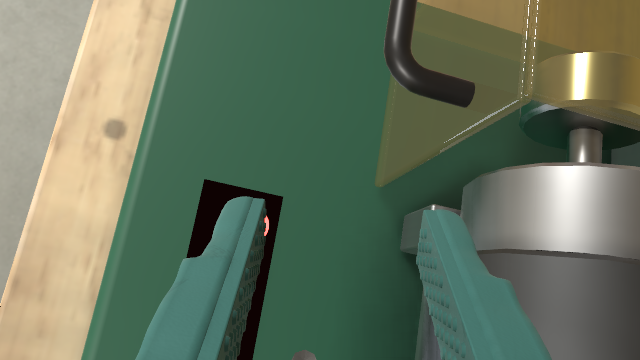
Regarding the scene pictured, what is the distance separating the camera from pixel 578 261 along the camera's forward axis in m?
0.186

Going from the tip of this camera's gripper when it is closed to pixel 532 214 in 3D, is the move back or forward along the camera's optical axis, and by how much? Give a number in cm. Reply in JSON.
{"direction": "forward", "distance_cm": 4.1}

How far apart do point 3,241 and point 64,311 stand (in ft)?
3.095

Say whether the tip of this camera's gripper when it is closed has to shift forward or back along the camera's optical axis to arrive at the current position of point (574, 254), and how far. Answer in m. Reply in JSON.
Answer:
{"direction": "forward", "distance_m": 0.020}

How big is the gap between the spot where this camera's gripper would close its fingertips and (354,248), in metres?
0.130

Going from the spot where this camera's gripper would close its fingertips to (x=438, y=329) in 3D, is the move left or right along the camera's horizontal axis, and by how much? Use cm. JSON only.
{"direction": "right", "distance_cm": 2.1}

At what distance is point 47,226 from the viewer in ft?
1.009

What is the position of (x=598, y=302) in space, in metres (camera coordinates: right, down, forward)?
(0.086, 0.038, 0.179)

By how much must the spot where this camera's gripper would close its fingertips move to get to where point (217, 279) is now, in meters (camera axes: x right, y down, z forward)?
(-0.028, 0.006, -0.047)

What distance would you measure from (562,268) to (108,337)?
190 mm

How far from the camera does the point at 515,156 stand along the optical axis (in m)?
0.333

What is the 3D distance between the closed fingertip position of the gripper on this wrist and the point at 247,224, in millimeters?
32

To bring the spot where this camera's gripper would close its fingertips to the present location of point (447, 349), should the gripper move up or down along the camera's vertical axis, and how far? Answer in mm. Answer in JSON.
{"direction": "down", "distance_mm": 22}

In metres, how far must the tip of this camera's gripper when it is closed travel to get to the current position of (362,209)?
0.135

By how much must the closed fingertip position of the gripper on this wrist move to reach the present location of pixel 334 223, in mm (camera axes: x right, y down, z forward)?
(1, 8, 128)

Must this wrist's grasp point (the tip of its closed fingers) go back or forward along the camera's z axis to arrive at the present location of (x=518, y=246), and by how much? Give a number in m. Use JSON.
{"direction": "forward", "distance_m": 0.041}

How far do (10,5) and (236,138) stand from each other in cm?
115.5

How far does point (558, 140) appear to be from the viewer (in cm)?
27.3

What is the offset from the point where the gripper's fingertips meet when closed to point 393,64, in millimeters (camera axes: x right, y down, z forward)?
(20, -56, 40)

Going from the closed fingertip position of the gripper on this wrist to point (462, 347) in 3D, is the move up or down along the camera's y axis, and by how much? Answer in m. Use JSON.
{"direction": "down", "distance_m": 0.017}
